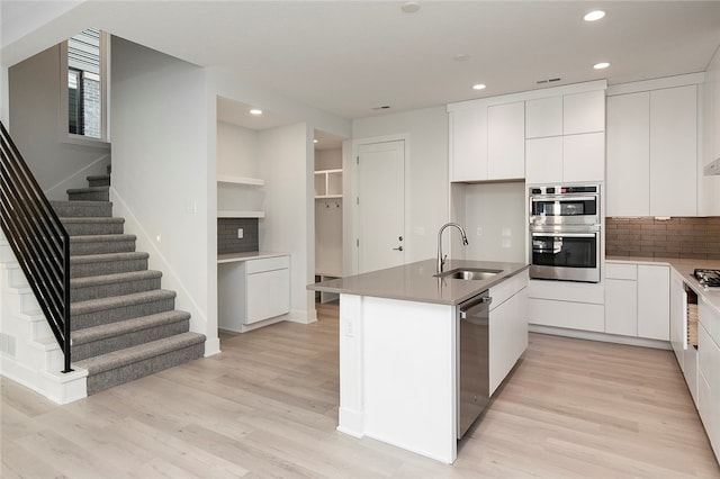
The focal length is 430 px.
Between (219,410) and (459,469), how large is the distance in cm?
159

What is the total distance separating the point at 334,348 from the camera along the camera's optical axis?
4.30 meters

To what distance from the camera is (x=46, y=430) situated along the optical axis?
8.58 ft

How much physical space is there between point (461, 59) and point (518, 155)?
5.02 feet

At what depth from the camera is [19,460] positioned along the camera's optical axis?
230cm

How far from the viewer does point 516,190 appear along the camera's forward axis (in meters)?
5.30

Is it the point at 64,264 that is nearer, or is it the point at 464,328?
the point at 464,328

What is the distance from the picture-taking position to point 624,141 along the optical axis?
14.7ft

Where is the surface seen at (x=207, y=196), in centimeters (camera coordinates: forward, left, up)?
(402, 141, 40)

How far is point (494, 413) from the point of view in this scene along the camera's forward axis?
283 centimetres

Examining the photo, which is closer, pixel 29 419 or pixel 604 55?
pixel 29 419

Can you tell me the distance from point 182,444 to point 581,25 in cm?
380

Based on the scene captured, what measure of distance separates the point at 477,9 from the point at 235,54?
79.0 inches

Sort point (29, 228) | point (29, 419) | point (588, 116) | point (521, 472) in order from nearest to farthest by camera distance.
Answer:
point (521, 472)
point (29, 419)
point (29, 228)
point (588, 116)

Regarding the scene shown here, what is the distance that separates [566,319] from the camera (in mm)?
4574

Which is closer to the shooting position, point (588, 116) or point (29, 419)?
point (29, 419)

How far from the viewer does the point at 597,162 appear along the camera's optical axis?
440 centimetres

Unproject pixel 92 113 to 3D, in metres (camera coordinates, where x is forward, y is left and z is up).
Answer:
(5.92, 3.64, 1.73)

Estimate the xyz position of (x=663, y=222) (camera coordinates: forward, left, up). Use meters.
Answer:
(4.57, -3.19, 0.18)

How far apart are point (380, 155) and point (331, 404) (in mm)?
3682

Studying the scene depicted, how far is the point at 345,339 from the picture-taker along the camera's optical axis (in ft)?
8.47

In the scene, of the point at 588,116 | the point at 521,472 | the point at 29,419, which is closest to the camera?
the point at 521,472

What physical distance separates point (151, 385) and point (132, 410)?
47cm
